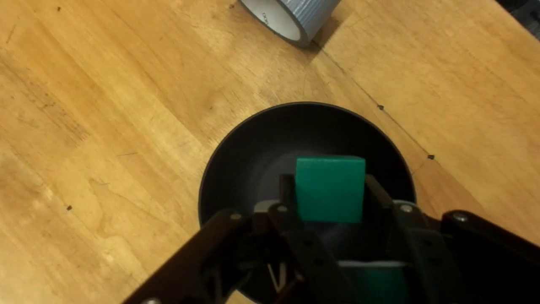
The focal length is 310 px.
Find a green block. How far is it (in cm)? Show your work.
Position in the image: (330, 175)
Opposite edges: (296, 188), (363, 190)
Apparent size = √((363 - 296)² + (190 - 188)²) = 67 px
Physical size ≈ 3.3 cm
Depth = focal length · physical size / apparent size = 310 · 3.3 / 67 = 15.3 cm
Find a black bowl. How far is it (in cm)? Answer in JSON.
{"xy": [298, 129], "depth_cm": 28.2}
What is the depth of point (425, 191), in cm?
30.0
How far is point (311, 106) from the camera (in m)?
0.24
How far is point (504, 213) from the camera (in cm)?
29.4
